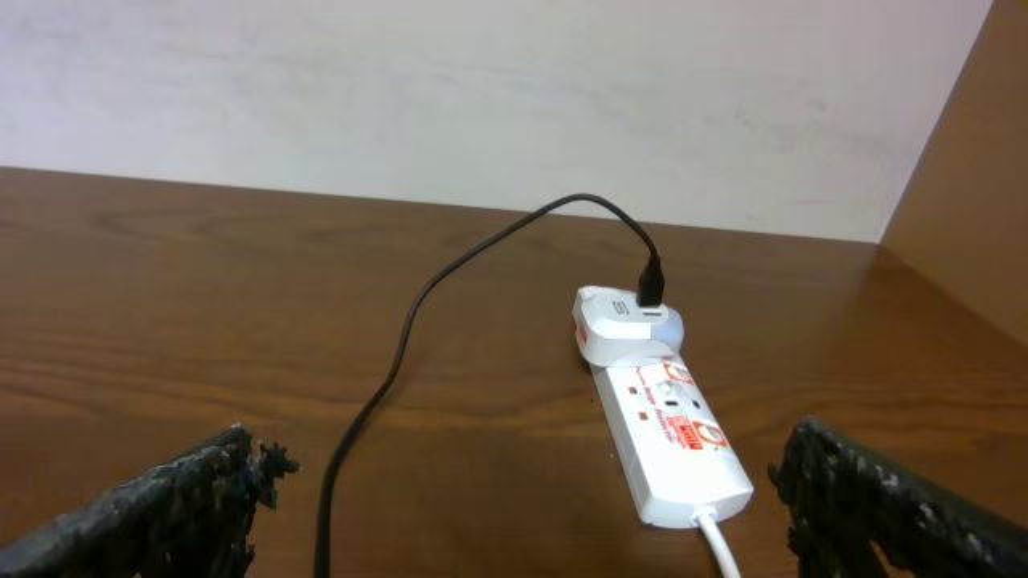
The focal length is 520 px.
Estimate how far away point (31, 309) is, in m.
0.372
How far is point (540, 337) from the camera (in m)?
0.410
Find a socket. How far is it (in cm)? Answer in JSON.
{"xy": [675, 431], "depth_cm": 30.2}
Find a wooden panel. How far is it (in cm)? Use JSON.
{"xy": [980, 193], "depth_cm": 53.6}
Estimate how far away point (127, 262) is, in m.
0.438
